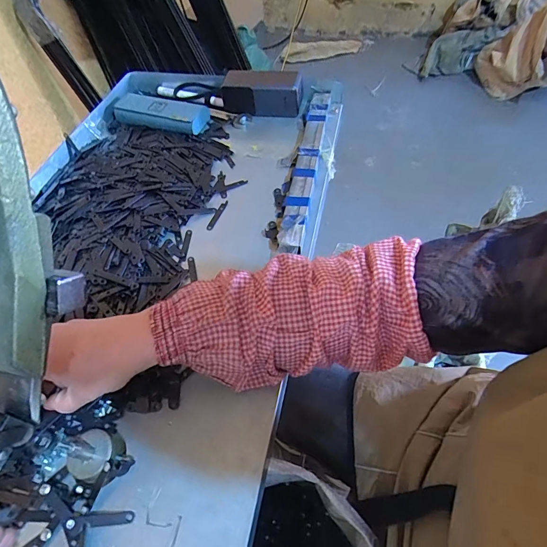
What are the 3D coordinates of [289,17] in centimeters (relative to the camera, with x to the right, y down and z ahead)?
(10.3, -161.9, 228.8)

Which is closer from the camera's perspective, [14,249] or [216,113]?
[14,249]

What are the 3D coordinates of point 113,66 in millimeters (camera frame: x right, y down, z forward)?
(-677, -875, 1530)

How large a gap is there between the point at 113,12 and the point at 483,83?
1.779 meters

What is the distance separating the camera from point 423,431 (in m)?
0.483

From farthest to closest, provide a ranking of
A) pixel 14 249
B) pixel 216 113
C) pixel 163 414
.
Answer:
1. pixel 216 113
2. pixel 163 414
3. pixel 14 249

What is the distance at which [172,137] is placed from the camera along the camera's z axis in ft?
1.942

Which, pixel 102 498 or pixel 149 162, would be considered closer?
pixel 102 498

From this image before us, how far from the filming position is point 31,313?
193mm

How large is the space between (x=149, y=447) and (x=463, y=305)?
0.985 feet

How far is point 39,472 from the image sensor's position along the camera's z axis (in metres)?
0.328

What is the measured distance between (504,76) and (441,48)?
1.214 feet

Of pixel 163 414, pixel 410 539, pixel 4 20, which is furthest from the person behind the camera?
pixel 4 20

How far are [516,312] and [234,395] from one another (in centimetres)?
24.9

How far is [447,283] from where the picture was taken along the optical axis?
0.289 m

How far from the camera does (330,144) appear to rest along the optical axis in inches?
22.39

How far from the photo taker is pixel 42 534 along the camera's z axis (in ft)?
0.984

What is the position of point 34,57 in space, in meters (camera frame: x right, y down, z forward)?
(-0.816, -0.739, 1.235)

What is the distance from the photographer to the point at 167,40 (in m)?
1.360

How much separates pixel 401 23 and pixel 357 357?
2703 millimetres

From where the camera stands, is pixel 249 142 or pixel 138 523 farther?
pixel 249 142

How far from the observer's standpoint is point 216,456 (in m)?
0.326

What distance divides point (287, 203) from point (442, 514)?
381 mm
